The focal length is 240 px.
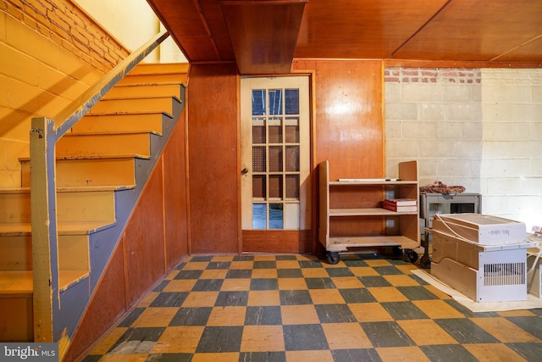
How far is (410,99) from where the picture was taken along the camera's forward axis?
2867 millimetres

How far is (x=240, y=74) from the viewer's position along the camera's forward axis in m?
2.79

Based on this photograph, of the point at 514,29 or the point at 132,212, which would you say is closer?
the point at 132,212

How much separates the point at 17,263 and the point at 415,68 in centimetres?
382

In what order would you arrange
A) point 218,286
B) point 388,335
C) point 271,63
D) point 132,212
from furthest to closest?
point 271,63 → point 218,286 → point 132,212 → point 388,335

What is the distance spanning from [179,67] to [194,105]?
54 centimetres

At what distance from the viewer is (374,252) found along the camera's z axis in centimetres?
281

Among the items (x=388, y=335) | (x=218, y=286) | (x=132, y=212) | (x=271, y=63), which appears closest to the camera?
(x=388, y=335)

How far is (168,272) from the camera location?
7.43 feet

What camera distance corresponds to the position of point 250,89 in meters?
2.82

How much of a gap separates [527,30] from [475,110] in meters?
0.82

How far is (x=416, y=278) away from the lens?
6.97 feet

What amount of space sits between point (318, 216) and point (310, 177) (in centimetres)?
46

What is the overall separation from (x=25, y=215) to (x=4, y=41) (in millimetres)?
1107

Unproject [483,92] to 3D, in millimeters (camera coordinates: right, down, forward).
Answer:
(2531, -1046, 2902)

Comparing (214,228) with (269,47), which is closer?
(269,47)

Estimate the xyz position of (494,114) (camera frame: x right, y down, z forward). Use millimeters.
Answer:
(2655, -796, 2906)

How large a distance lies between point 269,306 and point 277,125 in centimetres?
190

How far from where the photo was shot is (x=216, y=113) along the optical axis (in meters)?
2.78

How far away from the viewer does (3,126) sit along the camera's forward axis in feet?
5.07

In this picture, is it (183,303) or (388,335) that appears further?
(183,303)

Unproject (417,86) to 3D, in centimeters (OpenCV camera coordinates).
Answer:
(173, -111, 288)

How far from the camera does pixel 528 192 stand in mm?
2928
